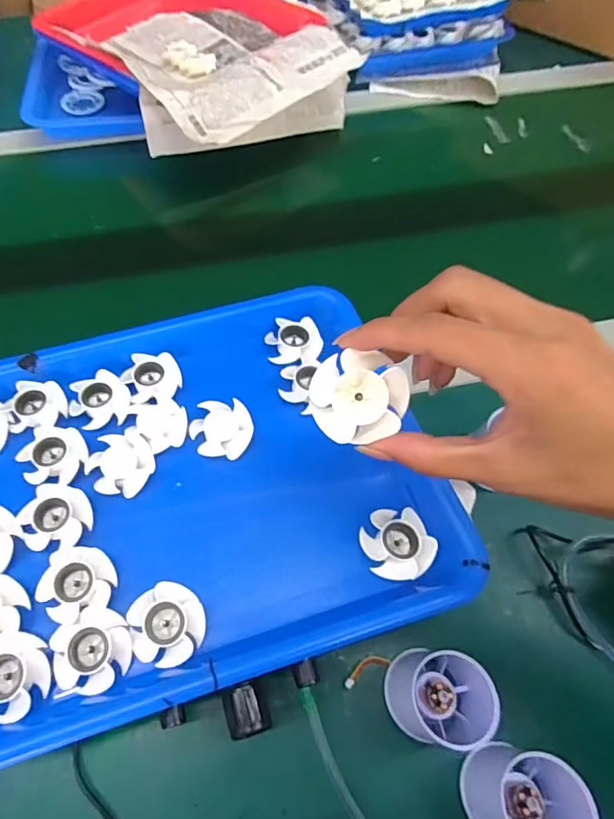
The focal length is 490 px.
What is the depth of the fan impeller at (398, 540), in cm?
31.3
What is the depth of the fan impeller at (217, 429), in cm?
35.5
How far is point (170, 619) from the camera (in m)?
0.28
